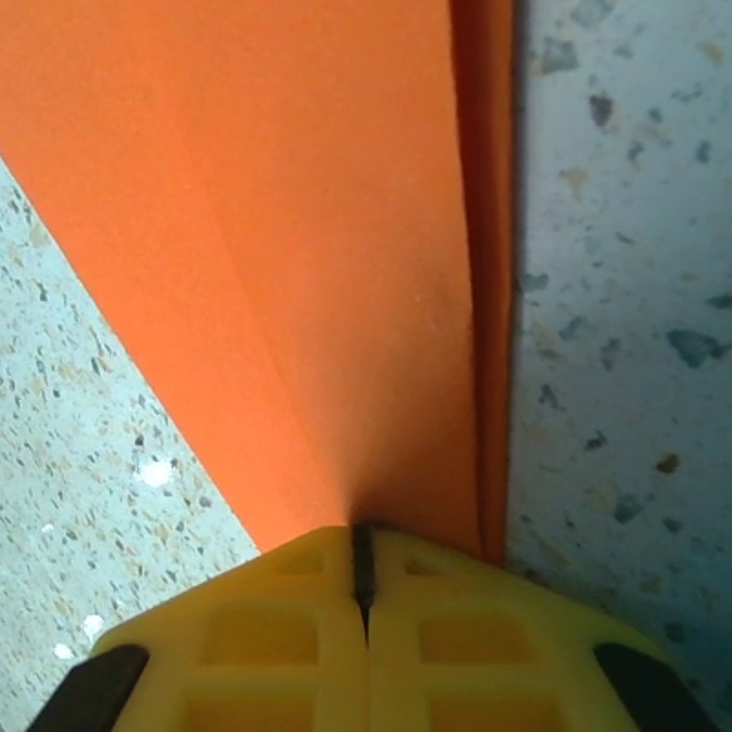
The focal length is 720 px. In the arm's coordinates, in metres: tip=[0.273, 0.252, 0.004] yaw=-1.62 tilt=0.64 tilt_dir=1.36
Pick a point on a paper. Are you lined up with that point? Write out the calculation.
Paper: pixel (249, 130)
Spot straight below the gripper: (376, 561)
Gap right in the image ~ -0.015 m
Gap up in the image ~ 0.054 m
Image right, in the arm's axes = (cos(yaw), sin(yaw)) = (cos(-1.62), sin(-1.62)) = (-0.049, -0.999)
Image up, in the arm's axes = (-sin(yaw), cos(yaw)) = (0.999, -0.049)
Move = gap right * image right + gap up * image up = -0.015 * (-0.049, -0.999) + 0.054 * (0.999, -0.049) = (0.055, 0.012) m
Target = tip + move = (0.273, 0.252) + (0.055, 0.012) = (0.328, 0.264) m
Distance to move = sqrt(0.055**2 + 0.012**2) = 0.056 m
Lined up (within 0.02 m)? 0.056 >= 0.02, so no
